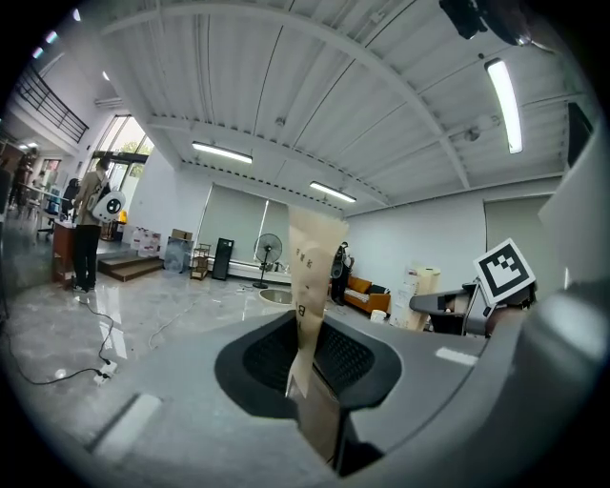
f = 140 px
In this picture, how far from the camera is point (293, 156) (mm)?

About 2445 mm

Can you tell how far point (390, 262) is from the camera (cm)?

About 329.4 cm

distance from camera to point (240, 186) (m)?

About 4.021 m

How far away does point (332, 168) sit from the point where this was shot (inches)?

About 109.2 in

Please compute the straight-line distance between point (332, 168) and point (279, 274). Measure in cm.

About 325.3 cm

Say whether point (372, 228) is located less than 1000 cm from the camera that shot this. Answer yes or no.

Yes

